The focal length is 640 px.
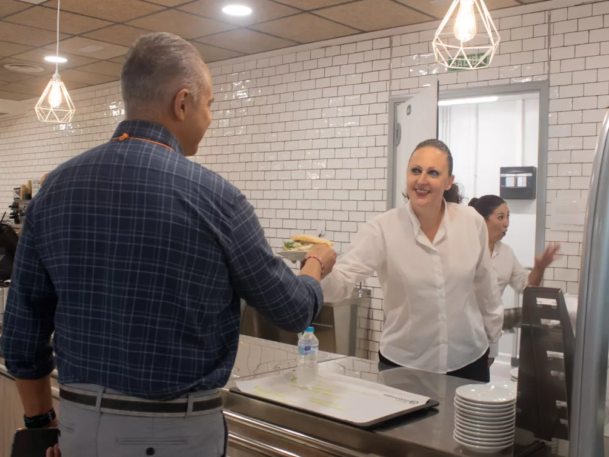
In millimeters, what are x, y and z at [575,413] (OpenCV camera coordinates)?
(492, 335, 1157)

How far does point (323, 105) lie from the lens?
5.69 m

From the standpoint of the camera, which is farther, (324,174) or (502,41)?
(324,174)

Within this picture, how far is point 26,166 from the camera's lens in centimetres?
907

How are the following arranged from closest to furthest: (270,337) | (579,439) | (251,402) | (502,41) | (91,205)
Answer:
(579,439) < (91,205) < (251,402) < (502,41) < (270,337)

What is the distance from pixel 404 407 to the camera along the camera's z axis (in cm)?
174

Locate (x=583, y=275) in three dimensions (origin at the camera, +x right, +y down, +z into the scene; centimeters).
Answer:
(48, 8, 110)

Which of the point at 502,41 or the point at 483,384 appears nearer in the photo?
the point at 483,384

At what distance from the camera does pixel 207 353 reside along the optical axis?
54.1 inches

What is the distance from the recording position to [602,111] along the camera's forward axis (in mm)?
4136

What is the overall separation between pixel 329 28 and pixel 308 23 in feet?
0.73

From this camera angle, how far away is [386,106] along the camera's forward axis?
17.3 ft

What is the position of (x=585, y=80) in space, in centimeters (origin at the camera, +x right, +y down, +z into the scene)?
(187, -99, 424)

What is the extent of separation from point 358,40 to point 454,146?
205cm

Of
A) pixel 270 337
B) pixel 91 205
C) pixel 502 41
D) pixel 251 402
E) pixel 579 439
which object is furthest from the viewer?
pixel 270 337

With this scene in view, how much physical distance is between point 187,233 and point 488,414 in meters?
0.78

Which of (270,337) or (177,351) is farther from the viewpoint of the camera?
(270,337)

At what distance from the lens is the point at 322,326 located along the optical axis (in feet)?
16.9

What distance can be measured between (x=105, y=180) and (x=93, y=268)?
19 centimetres

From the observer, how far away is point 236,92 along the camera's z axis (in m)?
6.43

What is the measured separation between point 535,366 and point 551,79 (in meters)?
3.51

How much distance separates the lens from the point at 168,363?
4.35 feet

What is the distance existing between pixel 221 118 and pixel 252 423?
4.99m
